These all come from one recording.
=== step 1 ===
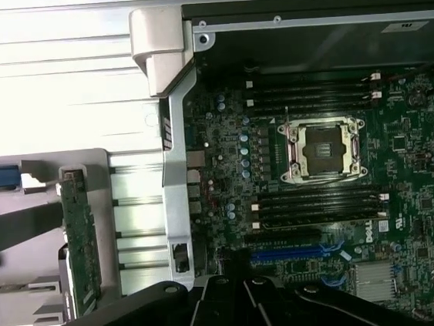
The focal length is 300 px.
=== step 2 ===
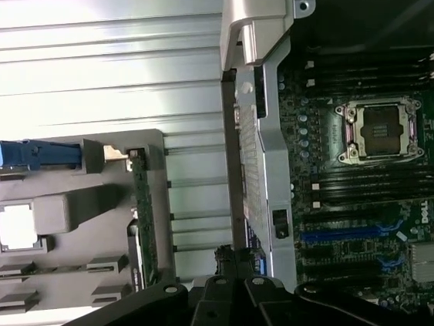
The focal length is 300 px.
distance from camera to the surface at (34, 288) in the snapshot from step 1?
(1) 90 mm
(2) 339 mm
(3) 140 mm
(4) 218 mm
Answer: 2
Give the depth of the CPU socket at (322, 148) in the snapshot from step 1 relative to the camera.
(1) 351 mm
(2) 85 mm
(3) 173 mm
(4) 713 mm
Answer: 1
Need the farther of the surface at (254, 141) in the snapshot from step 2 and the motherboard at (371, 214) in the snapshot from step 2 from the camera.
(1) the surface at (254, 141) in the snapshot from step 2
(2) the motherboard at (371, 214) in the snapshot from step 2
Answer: 2
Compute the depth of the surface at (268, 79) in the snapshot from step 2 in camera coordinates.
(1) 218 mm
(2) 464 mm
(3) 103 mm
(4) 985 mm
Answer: 1
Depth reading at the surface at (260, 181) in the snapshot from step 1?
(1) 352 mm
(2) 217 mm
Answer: 1
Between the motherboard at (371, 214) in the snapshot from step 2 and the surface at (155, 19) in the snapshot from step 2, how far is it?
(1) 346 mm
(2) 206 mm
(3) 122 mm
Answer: 1
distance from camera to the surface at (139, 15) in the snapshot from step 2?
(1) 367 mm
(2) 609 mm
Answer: 1
